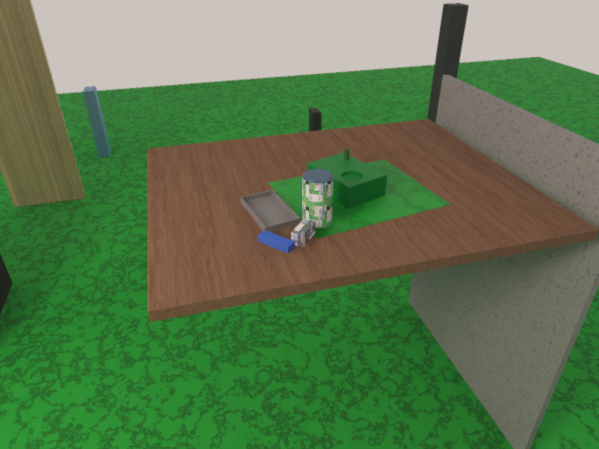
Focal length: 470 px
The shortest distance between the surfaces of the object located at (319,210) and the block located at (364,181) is 0.067 meters.
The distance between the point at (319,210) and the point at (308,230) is 0.056 meters.
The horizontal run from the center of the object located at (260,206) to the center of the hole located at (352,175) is 0.215 meters.
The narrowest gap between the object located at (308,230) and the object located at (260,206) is 0.029 meters.
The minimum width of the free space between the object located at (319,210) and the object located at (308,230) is 0.009 meters.
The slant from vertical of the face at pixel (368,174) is 90°.
